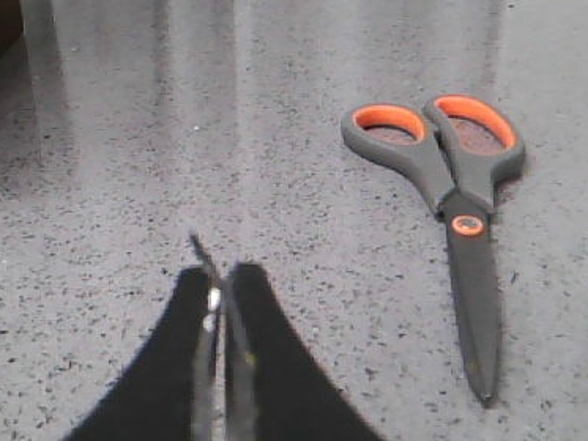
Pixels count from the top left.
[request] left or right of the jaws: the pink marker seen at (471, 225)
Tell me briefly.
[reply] I can't spot any pink marker.
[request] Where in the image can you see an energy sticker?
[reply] I can't answer that: there isn't an energy sticker in the photo.
